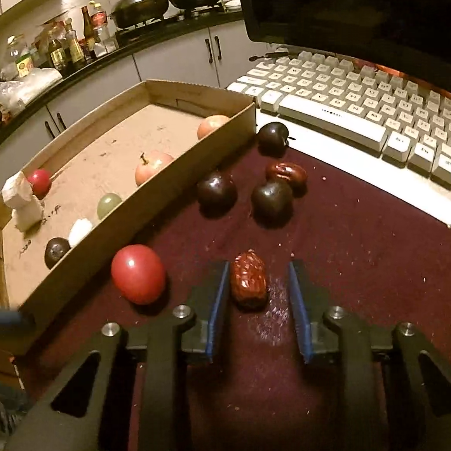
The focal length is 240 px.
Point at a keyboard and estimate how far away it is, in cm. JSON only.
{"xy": [376, 115], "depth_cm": 18.5}
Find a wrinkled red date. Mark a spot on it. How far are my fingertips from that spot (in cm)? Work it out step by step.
Where the fingertips would meet: at (259, 273), depth ≈ 12.9 cm
Wrinkled red date: at (248, 282), depth ≈ 11.4 cm
Ahead = object depth - fingertip depth = 11.4 - 12.9 = -1.5 cm
Right of the fingertips ≈ -0.5 cm
Down from the fingertips ≈ 0.1 cm
Distance = sqrt(ahead^2 + right^2 + down^2) = sqrt((-1.5)^2 + (-0.5)^2 + 0.1^2) = 1.6 cm
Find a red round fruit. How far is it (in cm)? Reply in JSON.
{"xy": [138, 279], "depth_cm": 10.7}
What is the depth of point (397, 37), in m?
0.186
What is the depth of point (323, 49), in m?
0.264
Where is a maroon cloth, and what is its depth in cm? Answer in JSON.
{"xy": [357, 282], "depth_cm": 12.3}
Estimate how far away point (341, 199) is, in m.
0.163
